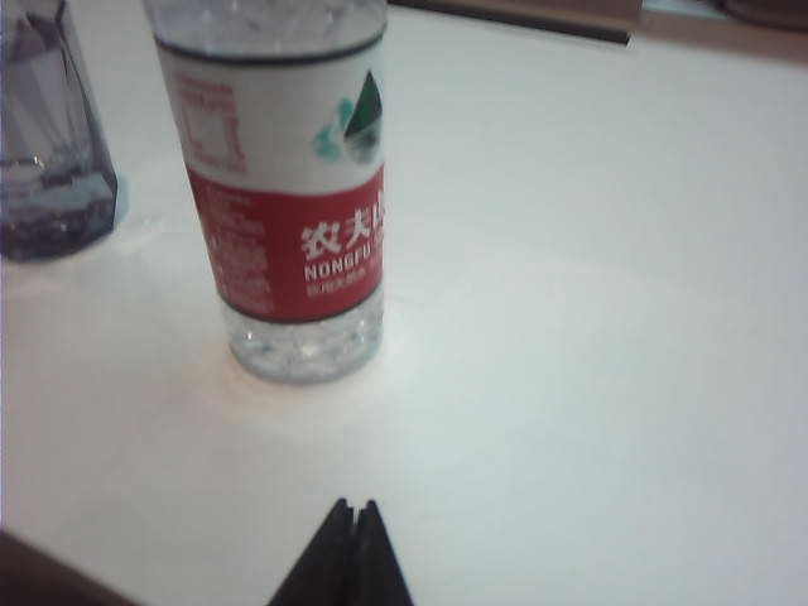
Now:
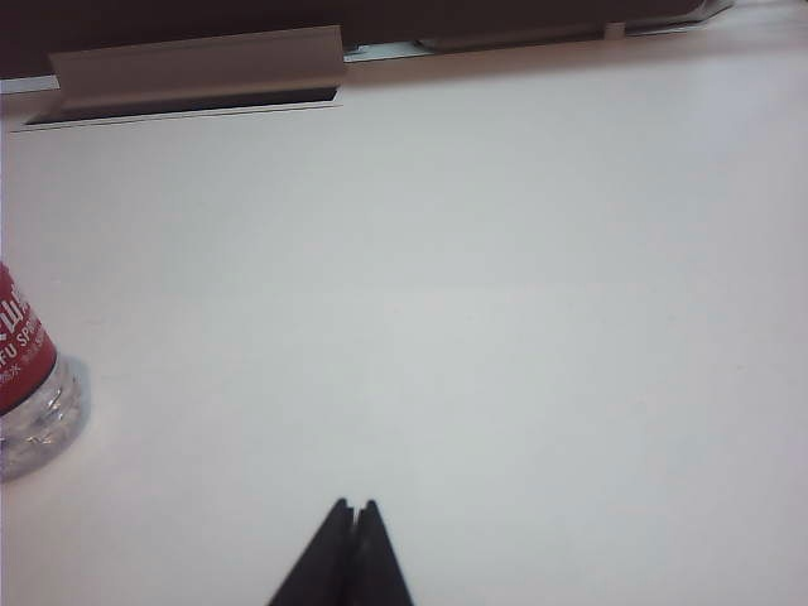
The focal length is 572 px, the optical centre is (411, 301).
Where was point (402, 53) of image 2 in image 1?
[702, 13]
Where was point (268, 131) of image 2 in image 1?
[551, 63]
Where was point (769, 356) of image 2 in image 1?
out of view
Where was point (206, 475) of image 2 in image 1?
[528, 479]
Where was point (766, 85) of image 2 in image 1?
out of view
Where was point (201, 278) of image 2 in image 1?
[492, 217]
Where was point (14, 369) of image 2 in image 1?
[357, 280]
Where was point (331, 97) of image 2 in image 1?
[625, 42]
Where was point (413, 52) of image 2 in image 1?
[713, 14]
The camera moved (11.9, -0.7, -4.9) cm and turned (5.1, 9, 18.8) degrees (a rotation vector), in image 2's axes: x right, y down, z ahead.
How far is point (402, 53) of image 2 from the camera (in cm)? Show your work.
In image 1: (702, 13)
Lens distortion: small
With the camera's turn undone = (702, 13) rotated by (-5.1, -9, -18.8) degrees = (500, 30)
Disparity in x = 500 - 402 = 98 px
Pixels from centre = 500 - 411 = 89 px
Depth = (focal length * move right - pixels from centre * move ahead) / disparity = (572 * 11.9 - 89 * (-4.9)) / 98 = (6806.8 - (-436.1)) / 98 = 7242.9 / 98 = 73.9 cm
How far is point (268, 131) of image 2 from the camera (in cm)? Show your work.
In image 1: (551, 63)
Lens distortion: small
With the camera's turn undone = (551, 63) rotated by (-5.1, -9, -18.8) degrees = (386, 107)
Disparity in x = 386 - 268 = 118 px
Pixels from centre = 386 - 411 = -25 px
Depth = (focal length * move right - pixels from centre * move ahead) / disparity = (572 * 11.9 - (-25) * (-4.9)) / 118 = (6806.8 - 122.5) / 118 = 6684.3 / 118 = 56.6 cm
